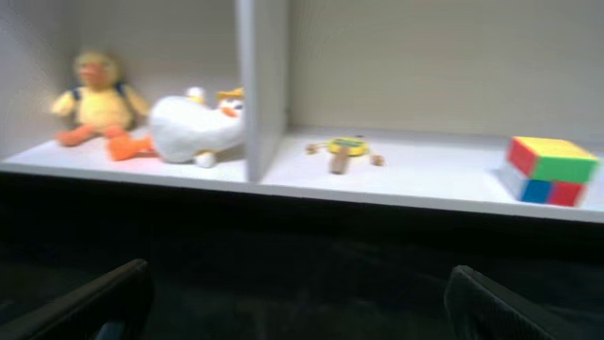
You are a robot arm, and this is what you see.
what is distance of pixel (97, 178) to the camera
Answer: About 349 mm.
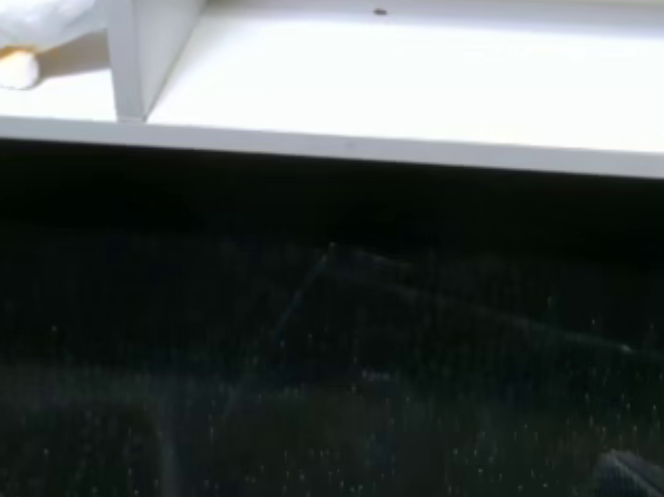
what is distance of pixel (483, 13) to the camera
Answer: About 434 mm.
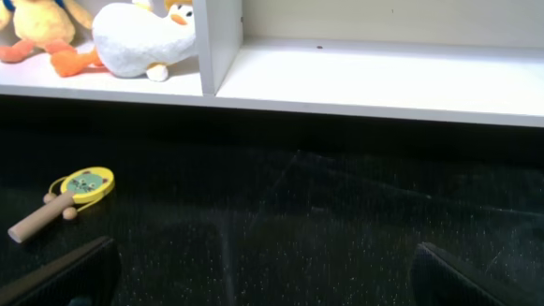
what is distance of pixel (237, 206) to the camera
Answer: About 311 mm.
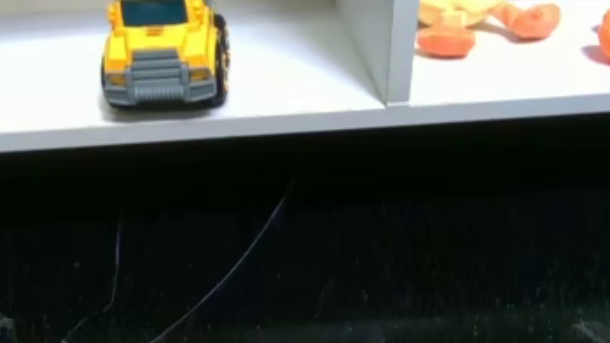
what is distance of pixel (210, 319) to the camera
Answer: About 293 mm.
